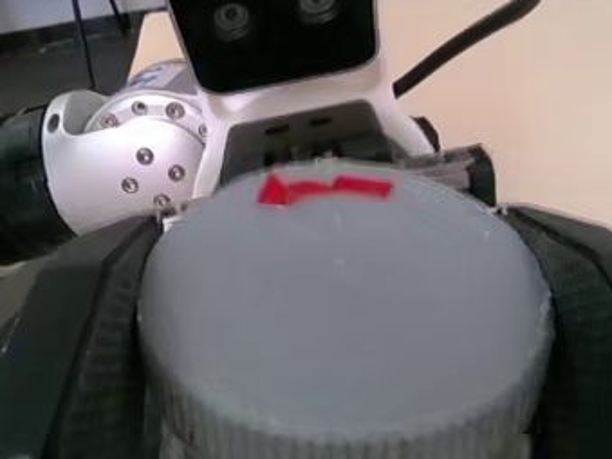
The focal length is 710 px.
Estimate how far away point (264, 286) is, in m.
0.080
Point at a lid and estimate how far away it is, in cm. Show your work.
Position in the image: (347, 317)
Edge pixels: (142, 308), (543, 355)
Size in pixels = sqrt((543 - 142)^2 + (355 - 308)^2) = 404 px
True size: about 4.3 cm
Depth = focal length * true size / size in pixels = 710 * 4.3 / 404 = 7.6 cm
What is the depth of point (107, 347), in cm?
7.2
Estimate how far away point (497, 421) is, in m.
0.068
